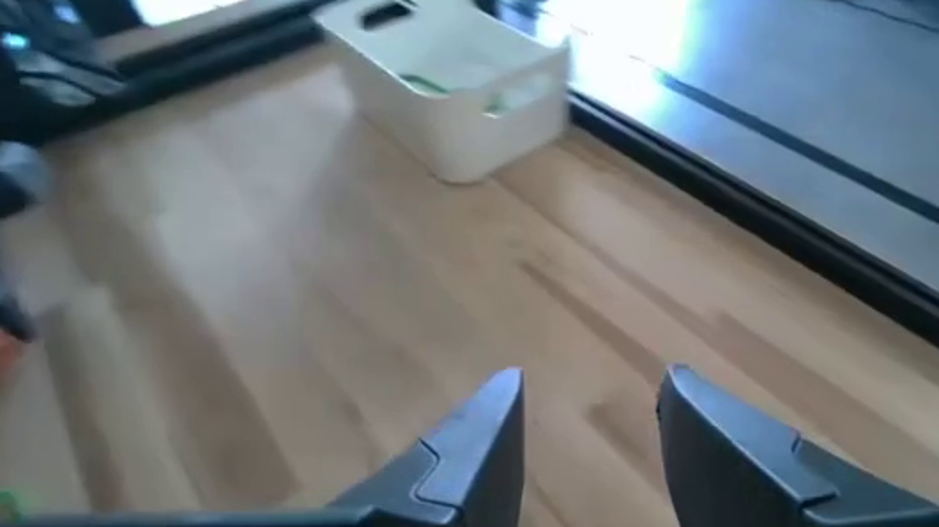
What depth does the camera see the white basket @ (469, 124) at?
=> ~15.9 inches
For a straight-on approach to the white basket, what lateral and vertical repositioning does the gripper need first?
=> left: 2.5 inches, up: 1.0 inches
